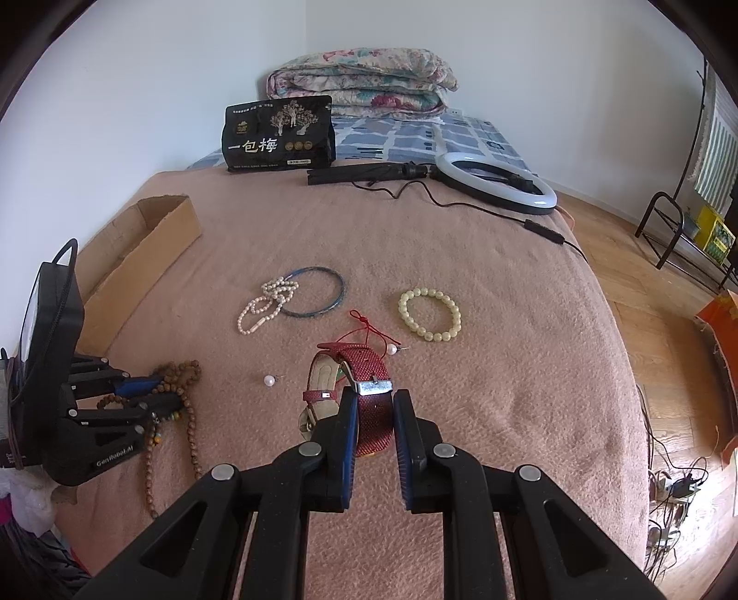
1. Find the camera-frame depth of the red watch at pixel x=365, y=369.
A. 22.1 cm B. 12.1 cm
B
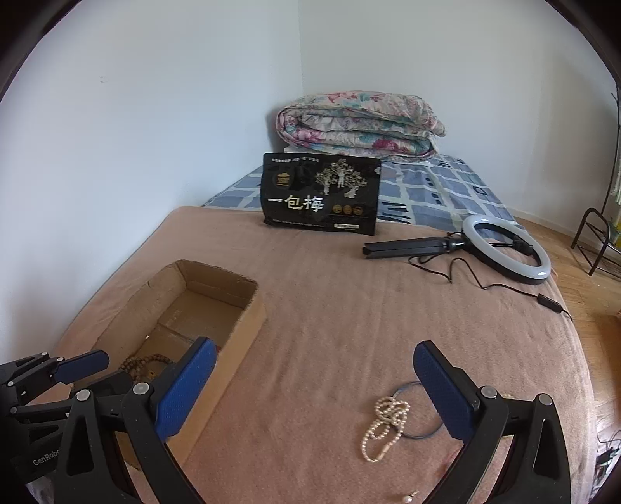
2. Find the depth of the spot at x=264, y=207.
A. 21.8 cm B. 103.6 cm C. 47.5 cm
C
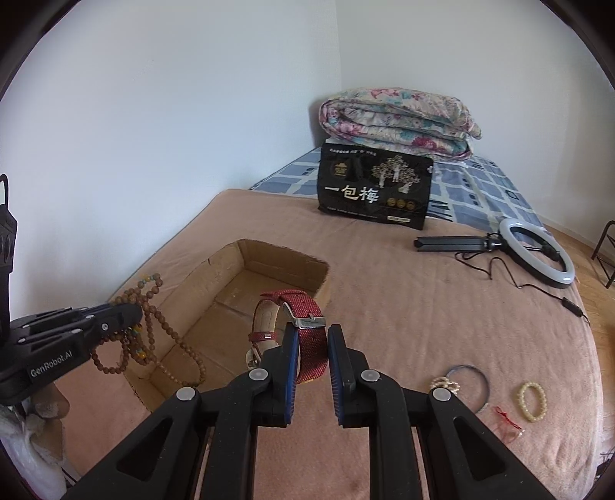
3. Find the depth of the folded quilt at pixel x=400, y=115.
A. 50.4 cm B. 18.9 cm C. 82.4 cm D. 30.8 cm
C
